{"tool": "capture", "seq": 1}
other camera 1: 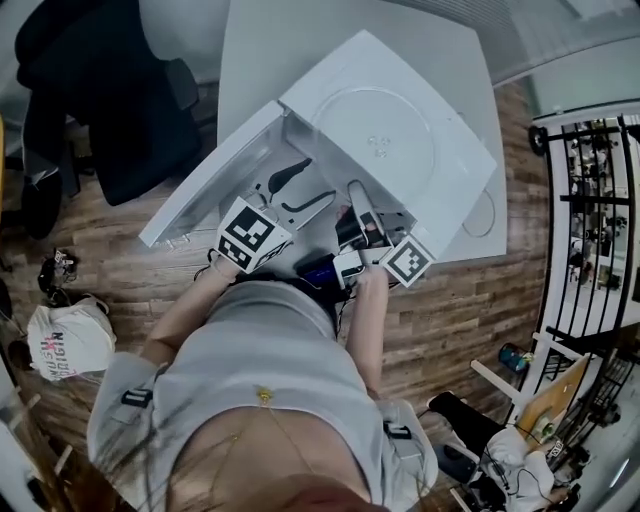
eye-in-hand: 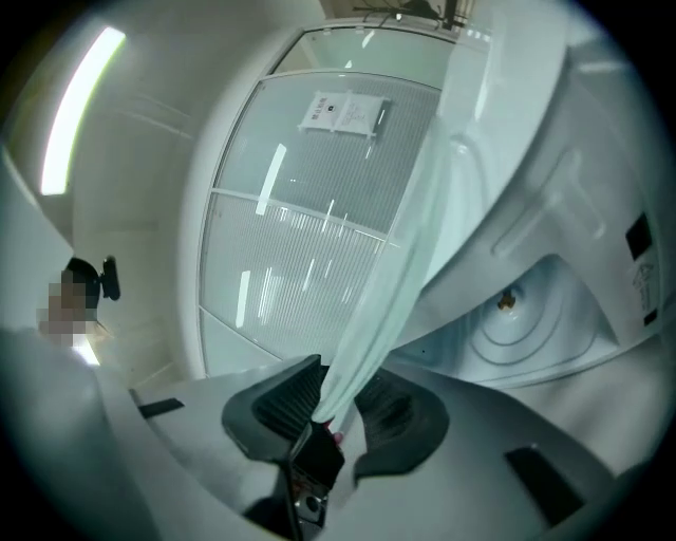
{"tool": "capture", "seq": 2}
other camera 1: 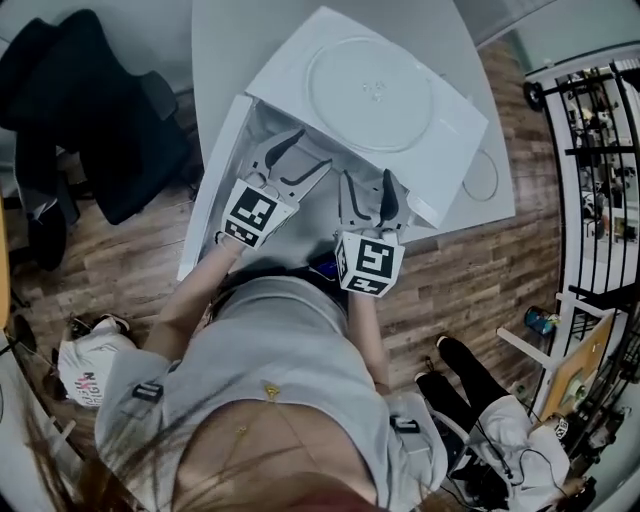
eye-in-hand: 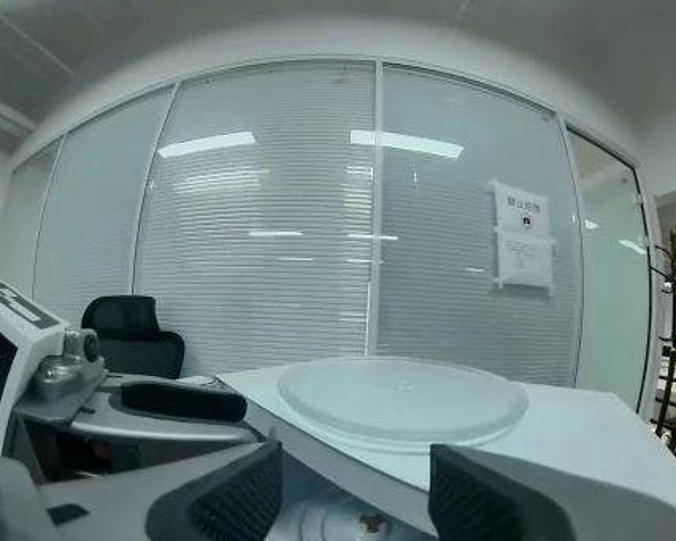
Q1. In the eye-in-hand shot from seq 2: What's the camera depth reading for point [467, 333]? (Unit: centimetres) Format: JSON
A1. {"value_cm": 84.4}

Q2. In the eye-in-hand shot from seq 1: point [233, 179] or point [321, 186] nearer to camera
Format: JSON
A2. {"value": "point [321, 186]"}

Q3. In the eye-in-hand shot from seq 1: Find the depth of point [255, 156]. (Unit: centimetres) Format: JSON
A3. {"value_cm": 86.6}

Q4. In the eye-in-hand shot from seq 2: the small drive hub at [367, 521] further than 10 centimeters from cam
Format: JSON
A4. {"value": true}

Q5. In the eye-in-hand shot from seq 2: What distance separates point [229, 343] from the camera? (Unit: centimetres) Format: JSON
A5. {"value_cm": 86.2}

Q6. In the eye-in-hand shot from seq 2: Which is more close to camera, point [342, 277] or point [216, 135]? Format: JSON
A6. {"value": "point [342, 277]"}

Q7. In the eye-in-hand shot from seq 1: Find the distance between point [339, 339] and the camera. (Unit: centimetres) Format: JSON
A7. {"value_cm": 95.4}

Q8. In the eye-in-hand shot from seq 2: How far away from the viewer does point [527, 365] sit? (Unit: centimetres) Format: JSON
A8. {"value_cm": 80.7}

